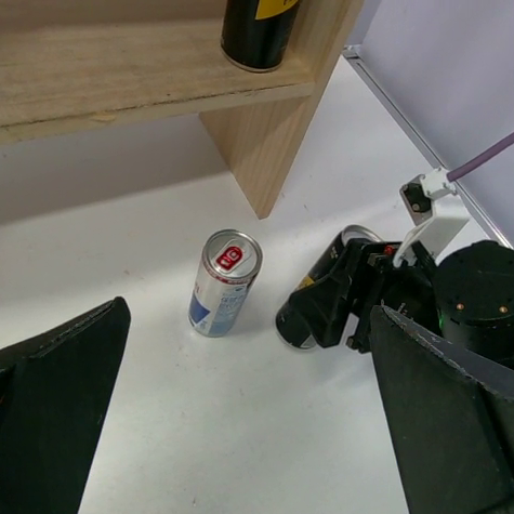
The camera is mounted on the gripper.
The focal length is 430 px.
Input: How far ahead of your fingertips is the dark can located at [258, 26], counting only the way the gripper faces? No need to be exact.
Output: 268 millimetres
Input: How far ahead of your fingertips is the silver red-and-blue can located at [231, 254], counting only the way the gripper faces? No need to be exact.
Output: 156 millimetres
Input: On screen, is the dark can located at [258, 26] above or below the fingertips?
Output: Above
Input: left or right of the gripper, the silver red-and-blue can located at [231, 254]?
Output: Left
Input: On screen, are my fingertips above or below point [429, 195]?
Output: Below
